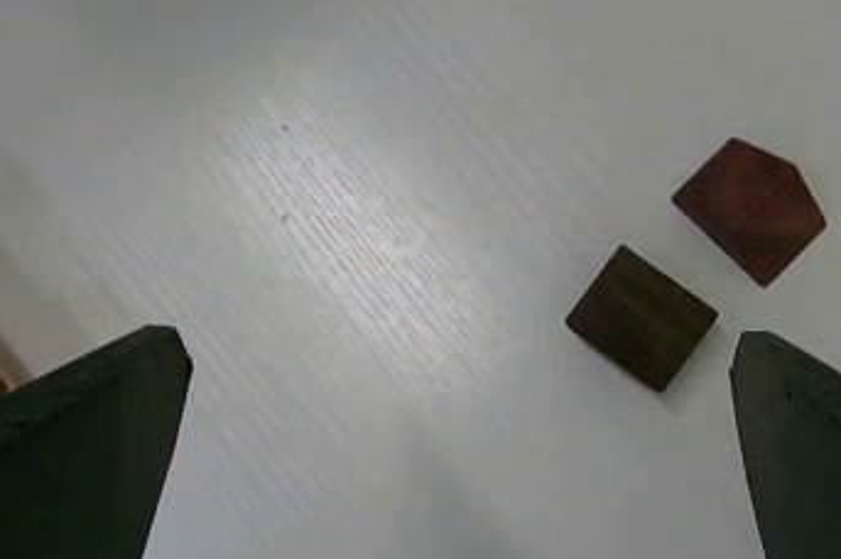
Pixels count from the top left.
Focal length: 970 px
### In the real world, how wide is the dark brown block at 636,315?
About 3.5 centimeters.

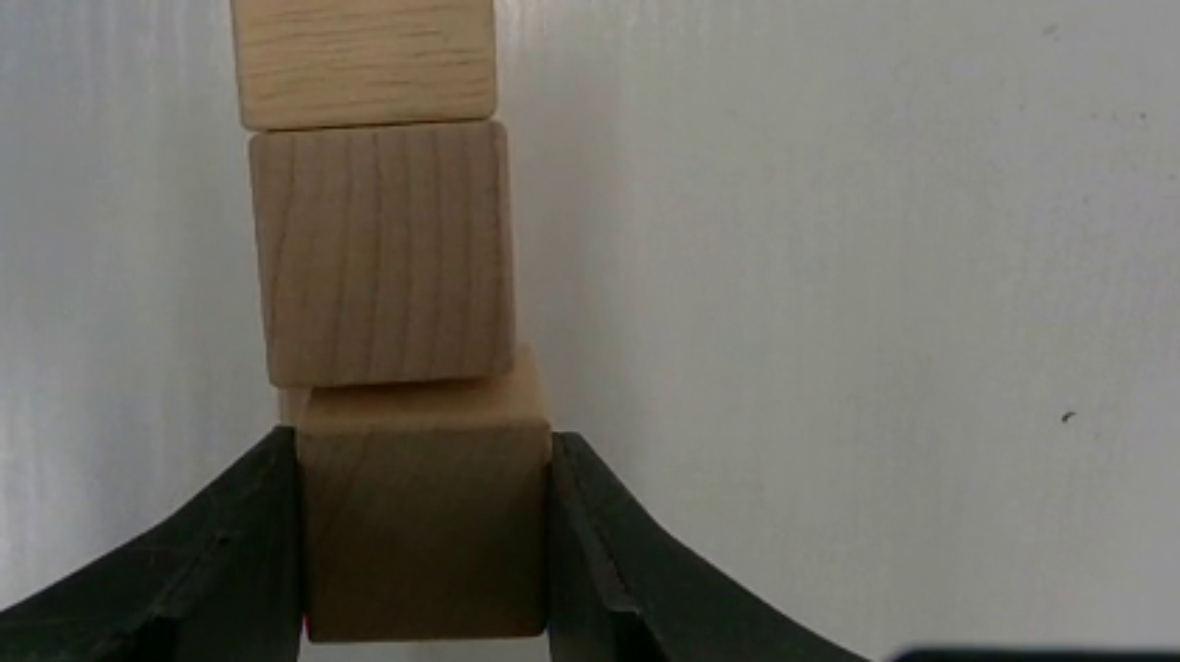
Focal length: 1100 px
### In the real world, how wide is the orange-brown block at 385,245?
About 2.9 centimeters.

